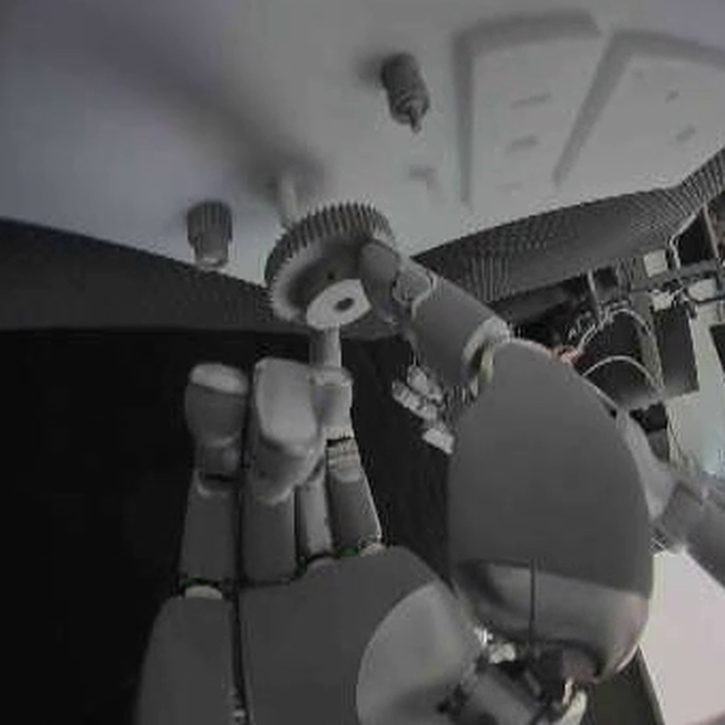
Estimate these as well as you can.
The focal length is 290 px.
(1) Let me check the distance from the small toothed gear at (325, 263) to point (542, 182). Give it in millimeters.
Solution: ~150 millimeters
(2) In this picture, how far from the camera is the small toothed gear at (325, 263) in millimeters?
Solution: Its depth is about 116 millimeters.
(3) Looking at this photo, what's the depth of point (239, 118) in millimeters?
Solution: Point (239, 118) sits about 82 millimeters away.
